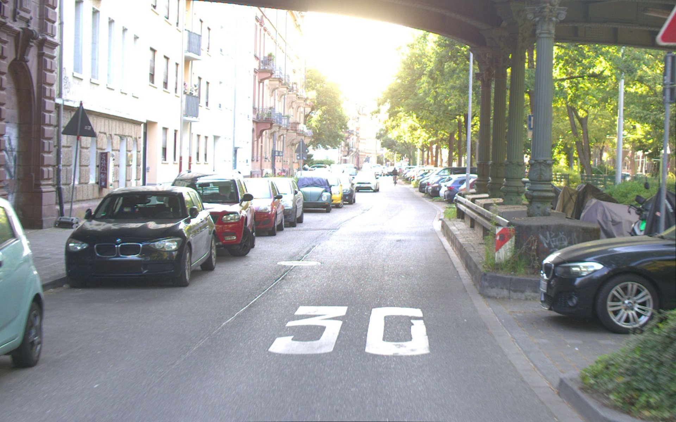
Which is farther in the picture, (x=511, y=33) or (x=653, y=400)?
(x=511, y=33)

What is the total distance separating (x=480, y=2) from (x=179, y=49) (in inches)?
916

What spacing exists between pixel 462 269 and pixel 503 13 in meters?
7.66

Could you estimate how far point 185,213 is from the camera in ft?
65.6

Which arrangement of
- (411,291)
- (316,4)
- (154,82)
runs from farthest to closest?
(154,82) > (316,4) > (411,291)

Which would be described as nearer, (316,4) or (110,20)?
(316,4)

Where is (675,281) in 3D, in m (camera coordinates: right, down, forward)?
(3.49, 0.77, 12.40)

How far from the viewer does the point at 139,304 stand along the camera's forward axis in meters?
15.5

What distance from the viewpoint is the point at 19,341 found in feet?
31.4

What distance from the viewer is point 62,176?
2812 centimetres

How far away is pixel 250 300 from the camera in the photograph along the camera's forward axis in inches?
630

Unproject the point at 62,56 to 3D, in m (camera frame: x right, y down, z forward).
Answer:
(-6.32, -3.46, 27.91)

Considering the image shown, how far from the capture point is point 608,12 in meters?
28.0

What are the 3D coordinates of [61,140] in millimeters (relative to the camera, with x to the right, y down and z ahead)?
(-6401, -1547, 28187)

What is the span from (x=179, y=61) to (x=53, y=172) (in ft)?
68.1

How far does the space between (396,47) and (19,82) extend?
42661mm

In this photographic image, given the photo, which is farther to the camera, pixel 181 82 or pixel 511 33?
pixel 181 82

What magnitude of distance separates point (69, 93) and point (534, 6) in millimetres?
12333

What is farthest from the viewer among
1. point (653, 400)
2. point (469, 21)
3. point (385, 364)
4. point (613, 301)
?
point (469, 21)

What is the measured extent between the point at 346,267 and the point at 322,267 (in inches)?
16.7

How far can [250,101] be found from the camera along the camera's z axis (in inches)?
2917

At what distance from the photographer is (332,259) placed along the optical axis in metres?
22.9

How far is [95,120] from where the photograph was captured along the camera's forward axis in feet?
94.6
